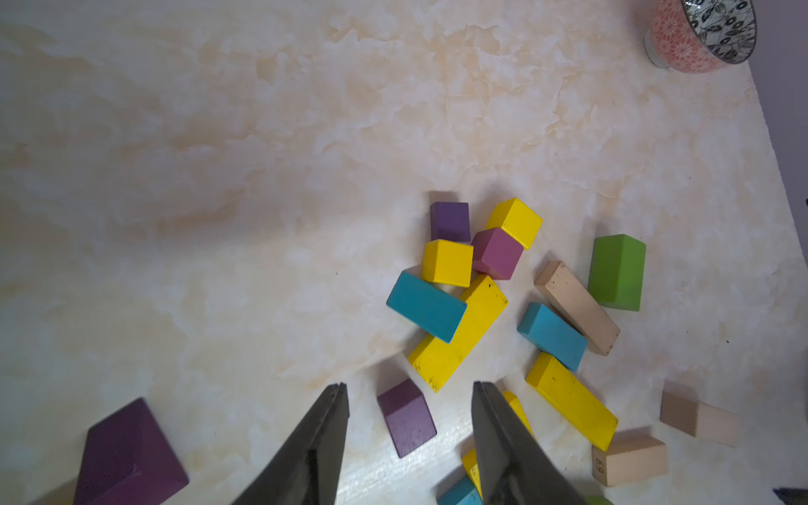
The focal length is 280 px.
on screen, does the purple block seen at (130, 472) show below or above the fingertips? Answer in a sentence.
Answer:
The purple block seen at (130, 472) appears below the fingertips in the shot.
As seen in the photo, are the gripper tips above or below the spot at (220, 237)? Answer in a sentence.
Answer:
The gripper tips appear below the spot at (220, 237) in the photo.
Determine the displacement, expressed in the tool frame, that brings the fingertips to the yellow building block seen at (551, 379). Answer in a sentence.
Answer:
The TCP reaches the yellow building block seen at (551, 379) after a tool-frame translation of 12.2 cm to the right, 11.7 cm down and 10.2 cm forward.
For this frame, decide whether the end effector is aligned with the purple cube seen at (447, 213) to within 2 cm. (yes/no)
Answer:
No
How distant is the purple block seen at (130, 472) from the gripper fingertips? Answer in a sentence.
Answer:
The Euclidean distance from the gripper fingertips to the purple block seen at (130, 472) is 16.1 cm.
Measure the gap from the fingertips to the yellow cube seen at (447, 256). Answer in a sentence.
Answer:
Measured at the fingertips, my distance to the yellow cube seen at (447, 256) is 12.3 cm.
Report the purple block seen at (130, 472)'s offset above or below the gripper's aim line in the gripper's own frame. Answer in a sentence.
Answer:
In the gripper frame, the vertical correction needed to align with the purple block seen at (130, 472) is 7.5 cm down.
